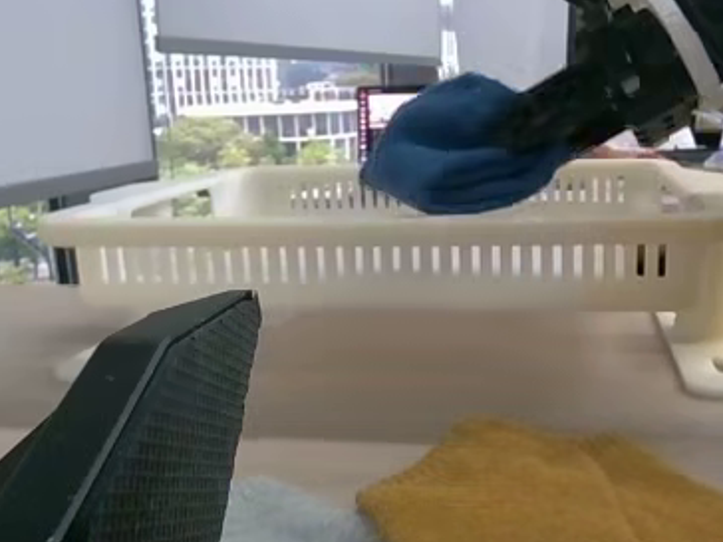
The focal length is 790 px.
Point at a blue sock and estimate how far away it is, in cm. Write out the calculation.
Position in the image: (459, 143)
Edges: (407, 205), (527, 97)
Span in the image = √((527 - 407)² + (205 - 97)²) = 161 px
True span ≈ 7.3 cm
Distance = focal length × true span / span in the image = 790 × 7.3 / 161 = 35.8 cm
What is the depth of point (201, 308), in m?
0.09
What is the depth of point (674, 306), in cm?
39.7
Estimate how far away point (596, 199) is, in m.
0.56
